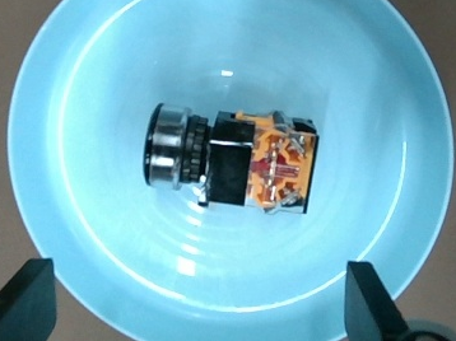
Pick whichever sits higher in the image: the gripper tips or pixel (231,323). the gripper tips
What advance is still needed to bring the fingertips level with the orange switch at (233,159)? about 1.0 in
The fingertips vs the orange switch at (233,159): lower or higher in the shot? lower
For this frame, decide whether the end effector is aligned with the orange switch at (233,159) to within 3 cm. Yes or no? no
